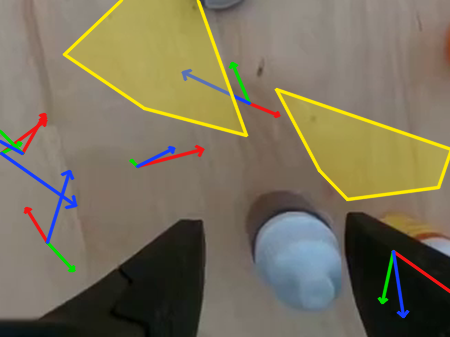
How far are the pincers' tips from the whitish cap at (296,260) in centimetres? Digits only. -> 2
